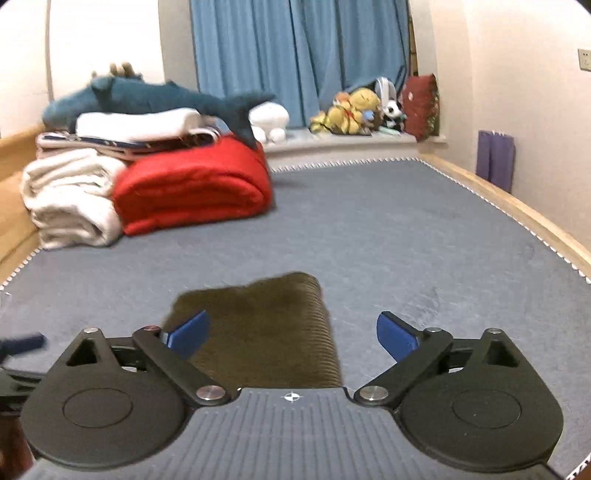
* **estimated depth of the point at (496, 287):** 52 centimetres
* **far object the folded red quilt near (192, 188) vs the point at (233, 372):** The folded red quilt near (192, 188)
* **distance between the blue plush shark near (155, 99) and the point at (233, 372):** 115 centimetres
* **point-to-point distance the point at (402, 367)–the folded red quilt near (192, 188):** 96 centimetres
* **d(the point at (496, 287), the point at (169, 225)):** 111 centimetres
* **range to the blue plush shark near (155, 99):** 96 centimetres
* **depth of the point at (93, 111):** 91 centimetres
